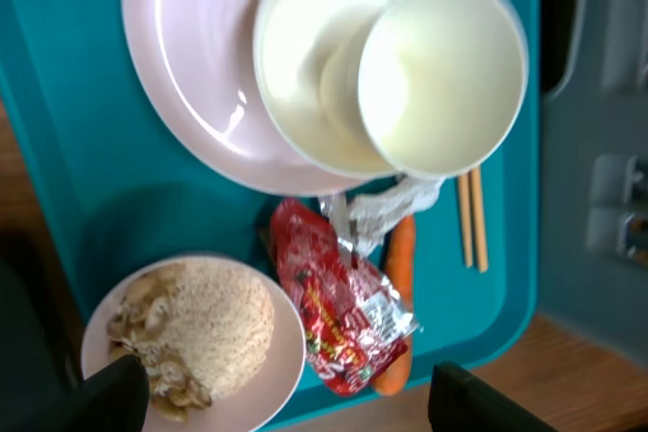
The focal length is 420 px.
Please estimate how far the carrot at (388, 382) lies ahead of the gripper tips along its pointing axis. Approximately 13.6 cm.
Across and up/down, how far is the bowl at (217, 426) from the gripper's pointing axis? Left by 4.5 cm, down by 15.0 cm.
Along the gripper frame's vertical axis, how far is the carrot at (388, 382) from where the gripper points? Down by 14.4 cm.
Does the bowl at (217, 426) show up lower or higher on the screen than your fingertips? Lower.
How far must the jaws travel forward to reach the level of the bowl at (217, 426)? Approximately 10.6 cm.
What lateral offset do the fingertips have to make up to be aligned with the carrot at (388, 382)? Right by 6.7 cm.
